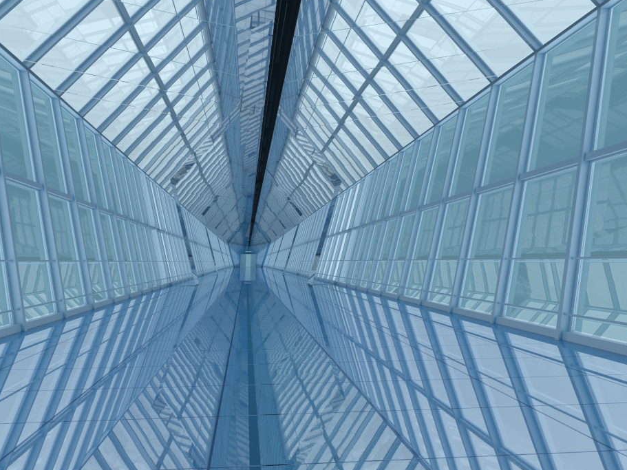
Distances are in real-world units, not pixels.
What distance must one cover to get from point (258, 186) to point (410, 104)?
11585mm

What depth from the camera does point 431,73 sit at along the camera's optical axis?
10.1 meters

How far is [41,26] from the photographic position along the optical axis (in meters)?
8.15

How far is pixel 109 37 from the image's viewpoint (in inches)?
318

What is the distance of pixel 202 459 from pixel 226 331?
18.2 ft

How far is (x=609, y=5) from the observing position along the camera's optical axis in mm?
7893

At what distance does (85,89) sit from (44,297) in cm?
1508

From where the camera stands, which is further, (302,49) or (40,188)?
(40,188)

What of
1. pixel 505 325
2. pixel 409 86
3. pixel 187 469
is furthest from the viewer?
pixel 409 86

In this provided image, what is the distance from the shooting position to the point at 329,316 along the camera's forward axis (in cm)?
1102

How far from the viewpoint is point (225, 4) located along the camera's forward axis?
6137 mm

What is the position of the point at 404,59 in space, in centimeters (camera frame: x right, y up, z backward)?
(144, 269, -883)

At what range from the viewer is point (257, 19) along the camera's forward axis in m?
6.40

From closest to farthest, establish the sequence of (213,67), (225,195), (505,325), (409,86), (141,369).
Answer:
(141,369), (213,67), (505,325), (409,86), (225,195)

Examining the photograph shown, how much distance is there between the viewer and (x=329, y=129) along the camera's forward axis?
13551 mm

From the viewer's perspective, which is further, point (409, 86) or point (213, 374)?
point (409, 86)

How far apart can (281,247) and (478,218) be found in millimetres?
35568

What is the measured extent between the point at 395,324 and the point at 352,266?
14069 millimetres

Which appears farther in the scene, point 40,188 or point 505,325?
point 40,188

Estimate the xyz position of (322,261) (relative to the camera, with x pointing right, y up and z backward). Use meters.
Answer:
(0.38, -1.03, -26.02)

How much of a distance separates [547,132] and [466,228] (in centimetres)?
2840

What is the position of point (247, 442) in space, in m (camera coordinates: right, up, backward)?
(-0.35, -1.05, -3.55)

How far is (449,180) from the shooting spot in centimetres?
1384
